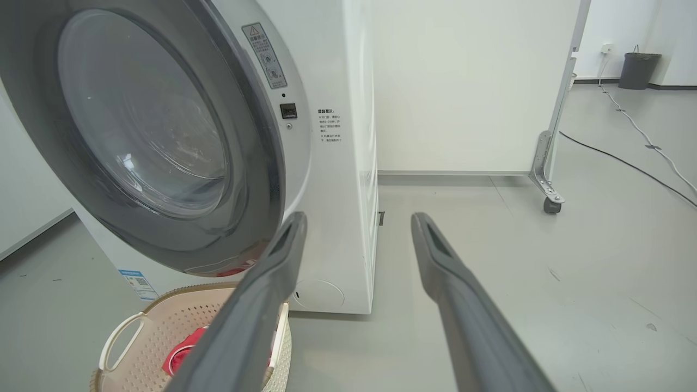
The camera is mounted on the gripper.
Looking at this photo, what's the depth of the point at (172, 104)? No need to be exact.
The z-distance from the camera to the point at (172, 104) is 0.38 m.
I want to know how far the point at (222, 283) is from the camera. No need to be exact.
The distance from the camera to the point at (222, 283) is 0.51 m.
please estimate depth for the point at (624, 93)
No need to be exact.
The z-distance from the camera to the point at (624, 93) is 2.03 m.
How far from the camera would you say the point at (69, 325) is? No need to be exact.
The point at (69, 325) lies at roughly 0.64 m from the camera.
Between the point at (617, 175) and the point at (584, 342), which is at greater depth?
Between the point at (617, 175) and the point at (584, 342), the object deeper in the scene is the point at (617, 175).
